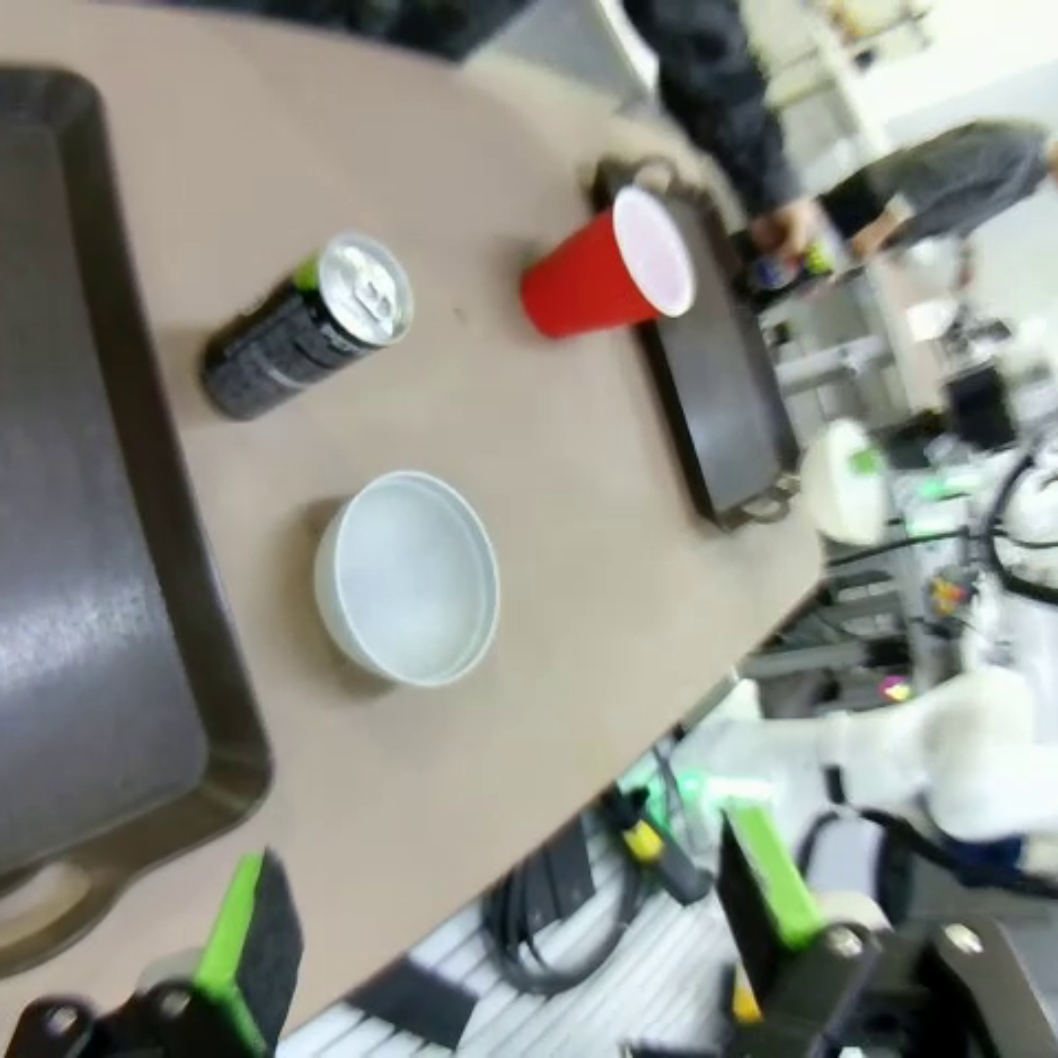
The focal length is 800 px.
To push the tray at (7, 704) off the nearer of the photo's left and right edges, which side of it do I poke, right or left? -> right
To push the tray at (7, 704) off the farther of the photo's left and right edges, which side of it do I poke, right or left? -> left
